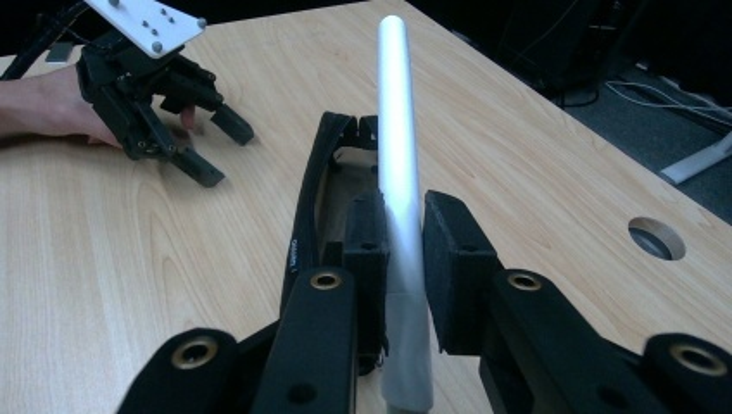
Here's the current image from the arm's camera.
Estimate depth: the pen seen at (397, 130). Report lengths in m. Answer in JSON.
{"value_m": 0.124}
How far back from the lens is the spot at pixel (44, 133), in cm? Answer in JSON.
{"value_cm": 32.6}
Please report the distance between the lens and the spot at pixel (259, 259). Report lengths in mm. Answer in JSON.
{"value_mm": 294}
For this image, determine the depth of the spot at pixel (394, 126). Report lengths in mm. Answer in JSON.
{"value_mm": 125}
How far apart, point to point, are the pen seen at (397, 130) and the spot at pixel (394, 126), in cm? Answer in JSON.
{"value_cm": 0.2}
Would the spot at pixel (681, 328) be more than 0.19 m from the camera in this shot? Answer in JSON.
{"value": true}
